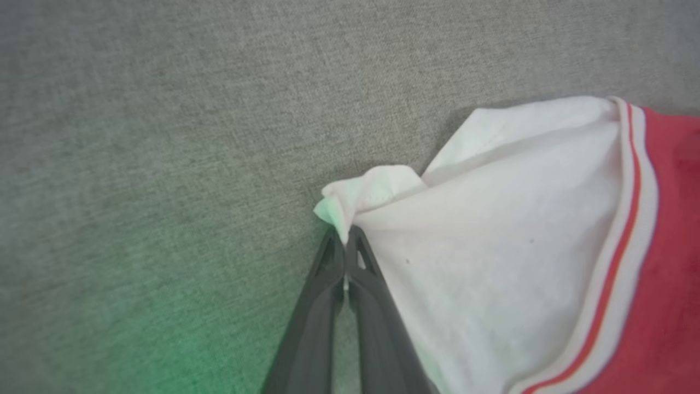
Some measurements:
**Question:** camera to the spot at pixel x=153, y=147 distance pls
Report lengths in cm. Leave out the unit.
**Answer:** 8.3

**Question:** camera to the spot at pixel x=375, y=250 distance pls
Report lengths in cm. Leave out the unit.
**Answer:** 9.5

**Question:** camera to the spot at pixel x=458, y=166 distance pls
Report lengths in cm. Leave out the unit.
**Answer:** 10.8

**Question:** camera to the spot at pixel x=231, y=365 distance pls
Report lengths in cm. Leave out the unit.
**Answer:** 8.5

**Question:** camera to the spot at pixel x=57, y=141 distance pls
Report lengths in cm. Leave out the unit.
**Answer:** 7.7

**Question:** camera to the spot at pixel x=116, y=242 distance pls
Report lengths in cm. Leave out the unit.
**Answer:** 7.9

